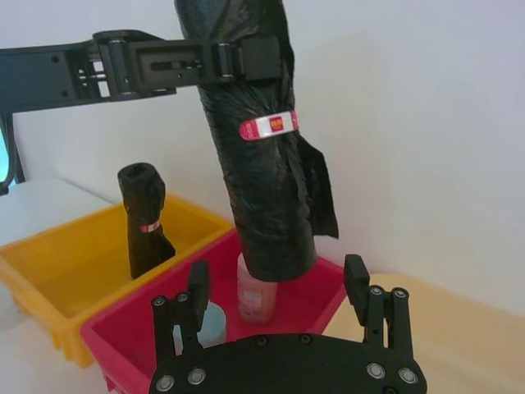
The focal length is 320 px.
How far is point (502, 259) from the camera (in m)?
0.32
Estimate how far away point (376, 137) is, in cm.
34.1
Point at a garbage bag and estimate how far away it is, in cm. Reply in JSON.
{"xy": [276, 176], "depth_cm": 16.7}
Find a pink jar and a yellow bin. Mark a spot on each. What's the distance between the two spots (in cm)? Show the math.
Pink jar: pixel (256, 295), depth ≈ 36.6 cm
Yellow bin: pixel (66, 272), depth ≈ 44.8 cm
Offset across the image ≈ 26.7 cm
Depth offset = 44.8 - 36.6 = 8.2 cm
Distance = √(offset across the image² + depth offset²) = √(26.7² + 8.2²) = 27.9 cm
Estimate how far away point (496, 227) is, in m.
0.31
